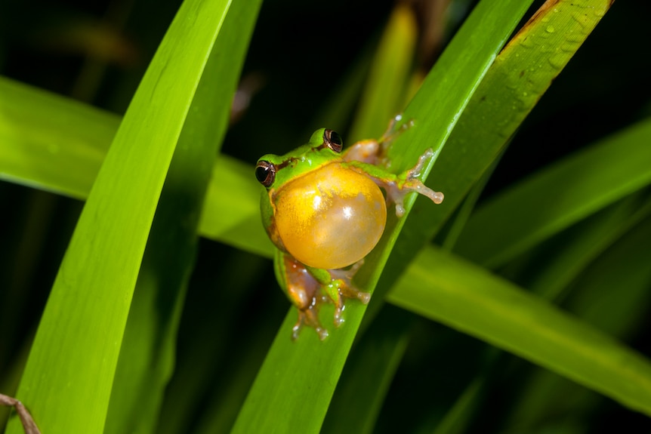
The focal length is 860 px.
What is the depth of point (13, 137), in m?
0.141
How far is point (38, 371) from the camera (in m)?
0.121
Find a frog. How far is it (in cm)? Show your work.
Pixel: (331, 216)
Opposite edges: (291, 337), (397, 116)
Size in pixels = √((397 − 291)² + (337 − 116)²) = 245 px
Physical size ≈ 3.9 cm
Depth = focal length × physical size / size in pixels = 860 × 3.9 / 245 = 13.7 cm
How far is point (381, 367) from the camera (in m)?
0.158
